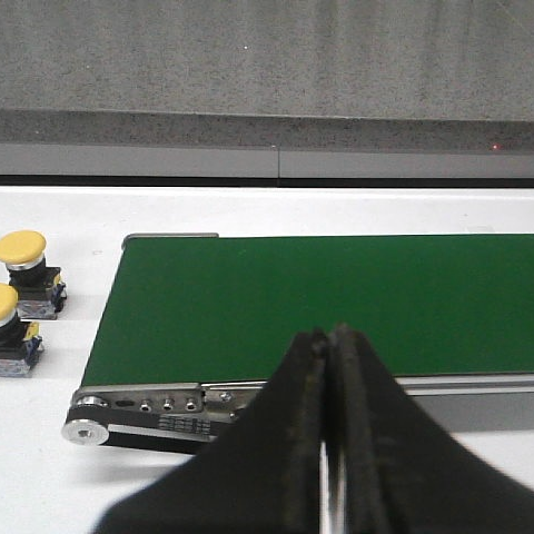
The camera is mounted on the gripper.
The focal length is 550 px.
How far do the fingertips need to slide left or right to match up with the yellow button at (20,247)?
23.8 cm left
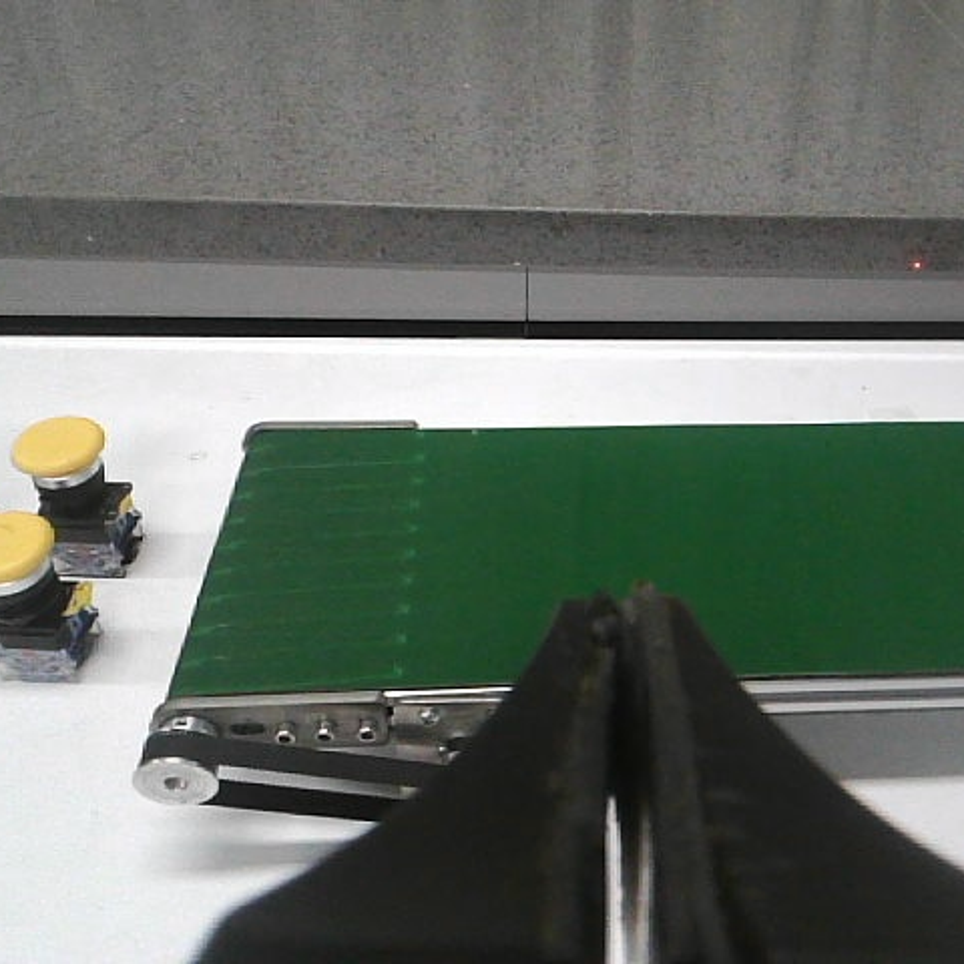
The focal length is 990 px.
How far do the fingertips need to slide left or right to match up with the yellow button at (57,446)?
24.2 cm left
